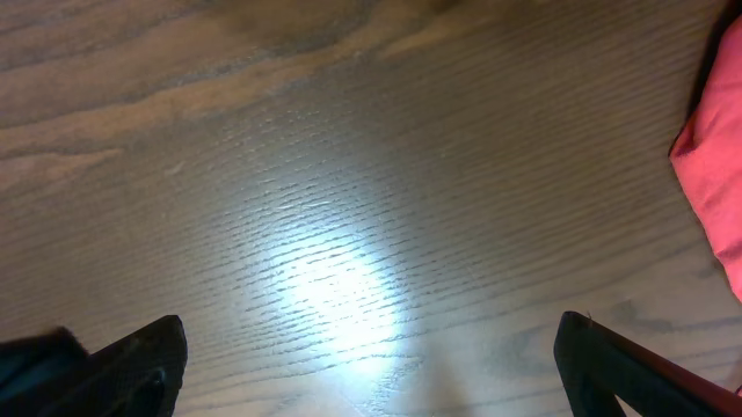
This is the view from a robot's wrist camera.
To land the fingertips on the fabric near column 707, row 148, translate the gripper 17.6 cm right, 1.8 cm up and 11.8 cm forward.
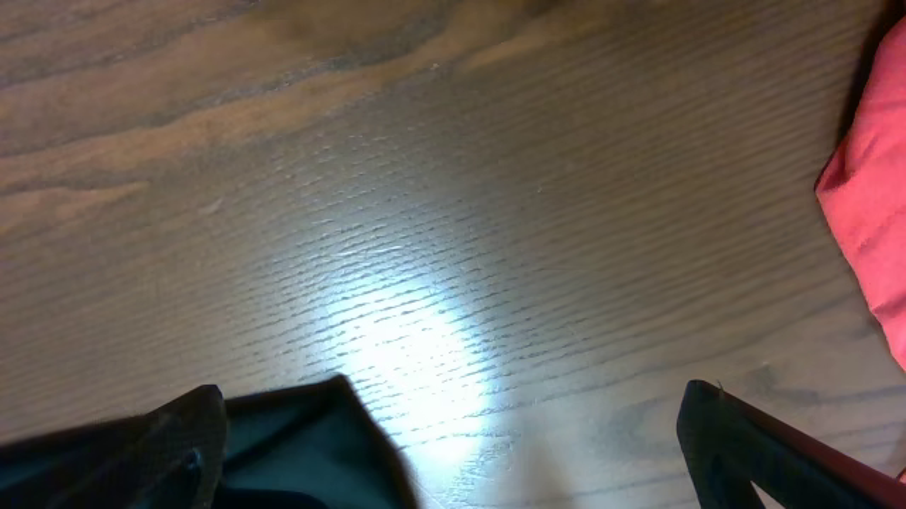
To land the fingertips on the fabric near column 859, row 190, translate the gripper 17.6 cm right, 1.4 cm up and 11.8 cm forward.
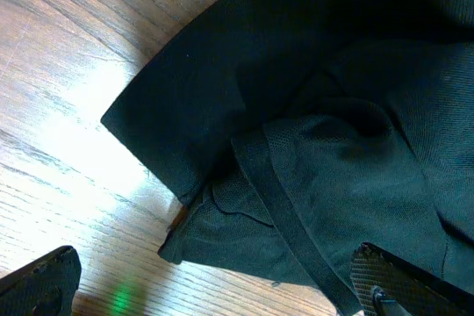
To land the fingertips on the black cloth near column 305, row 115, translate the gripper 5.2 cm right, 2.2 cm up and 8.8 cm forward.
